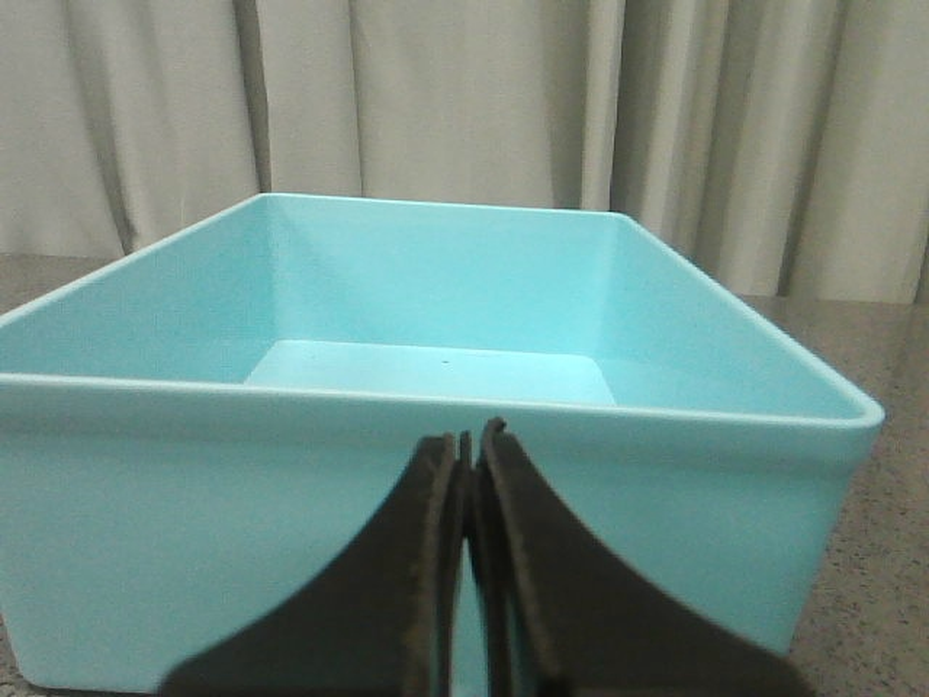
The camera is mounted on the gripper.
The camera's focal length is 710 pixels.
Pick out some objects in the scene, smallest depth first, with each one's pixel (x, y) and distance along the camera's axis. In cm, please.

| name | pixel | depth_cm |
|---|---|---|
| light blue plastic bin | [195, 424] | 17.2 |
| beige curtain | [780, 147] | 65.6 |

